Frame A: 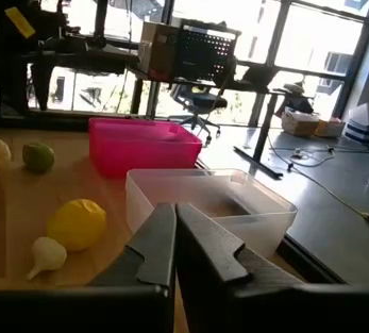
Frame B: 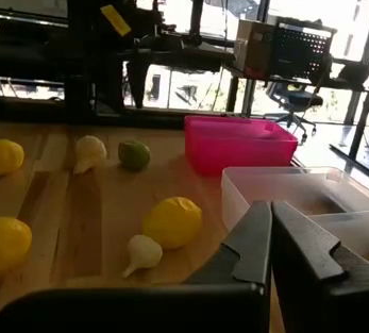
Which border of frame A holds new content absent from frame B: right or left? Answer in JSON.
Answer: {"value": "right"}
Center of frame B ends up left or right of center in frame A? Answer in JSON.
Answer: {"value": "left"}
